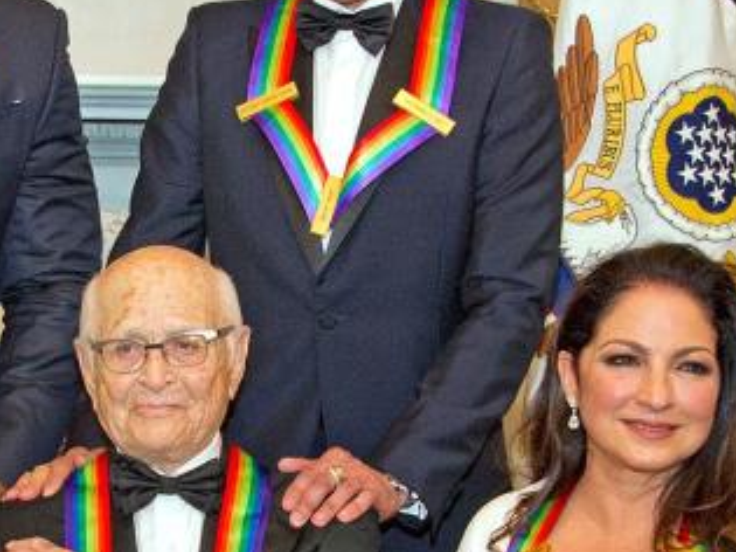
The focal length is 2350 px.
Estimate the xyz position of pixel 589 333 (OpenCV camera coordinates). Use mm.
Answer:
(253, 66, 2717)

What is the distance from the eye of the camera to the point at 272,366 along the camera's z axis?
126 inches

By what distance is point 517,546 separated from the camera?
2.73m

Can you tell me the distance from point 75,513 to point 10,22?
73cm

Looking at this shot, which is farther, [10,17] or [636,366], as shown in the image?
[10,17]

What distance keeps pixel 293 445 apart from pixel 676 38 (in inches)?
48.8

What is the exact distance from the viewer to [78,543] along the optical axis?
2795 millimetres

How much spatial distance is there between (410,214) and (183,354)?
521mm

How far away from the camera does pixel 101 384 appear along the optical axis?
2.80m

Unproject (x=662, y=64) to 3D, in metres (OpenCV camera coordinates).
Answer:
(0.50, -0.36, 4.07)

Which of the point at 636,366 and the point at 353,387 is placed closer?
the point at 636,366

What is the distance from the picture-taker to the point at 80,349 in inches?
113

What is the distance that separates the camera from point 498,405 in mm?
3101

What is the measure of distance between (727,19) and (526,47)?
96cm

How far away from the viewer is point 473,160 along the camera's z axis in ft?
10.5

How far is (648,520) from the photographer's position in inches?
107

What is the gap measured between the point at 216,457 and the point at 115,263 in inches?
10.5

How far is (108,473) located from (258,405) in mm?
423

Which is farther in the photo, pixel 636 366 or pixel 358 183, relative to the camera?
pixel 358 183

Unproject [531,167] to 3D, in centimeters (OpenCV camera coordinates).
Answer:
(22, -15, 321)

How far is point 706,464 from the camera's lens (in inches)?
106
